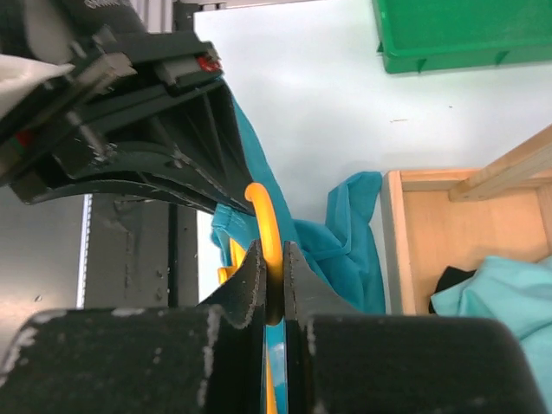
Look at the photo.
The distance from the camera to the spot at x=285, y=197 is 0.49m.
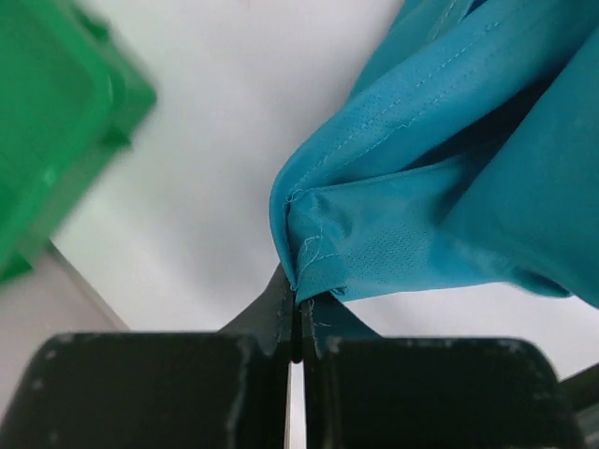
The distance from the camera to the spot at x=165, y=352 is 0.03m.
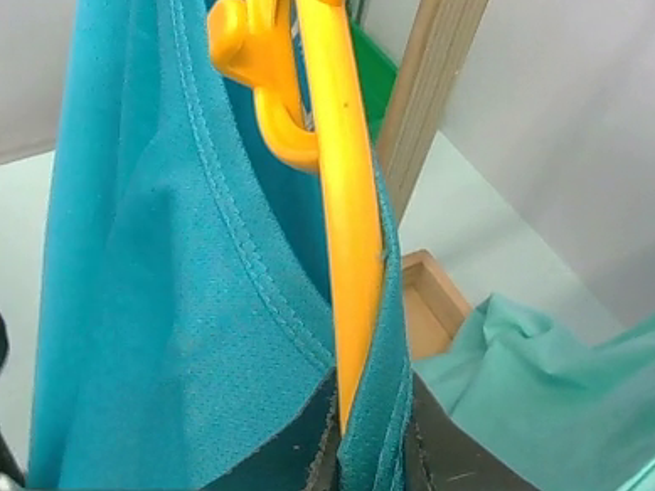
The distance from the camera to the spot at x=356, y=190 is 0.11m.
